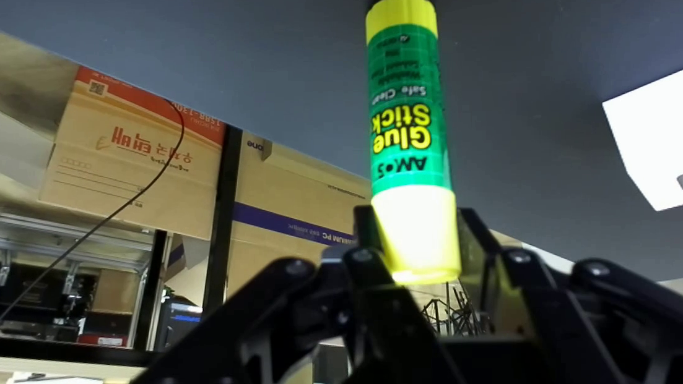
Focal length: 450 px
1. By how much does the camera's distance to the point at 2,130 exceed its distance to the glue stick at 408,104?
36.2 inches farther.
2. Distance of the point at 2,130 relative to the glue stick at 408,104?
Straight line: 49.4 inches.
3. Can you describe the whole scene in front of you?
A green and yellow glue stick is held by black gripper fingers, with its printed label upside down in the view. Behind it is a dark grey surface with a white shape at the right. Cardboard boxes, black frame bars and a thin dark cable can be seen on the left.
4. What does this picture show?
It shows a black gripper holding an AMOS glue stick, with cardboard boxes in the background.
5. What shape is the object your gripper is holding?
It is a long cylinder.
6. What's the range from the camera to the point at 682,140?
About 9.2 inches from the camera.
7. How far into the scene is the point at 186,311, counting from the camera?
Roughly 121.9 inches.
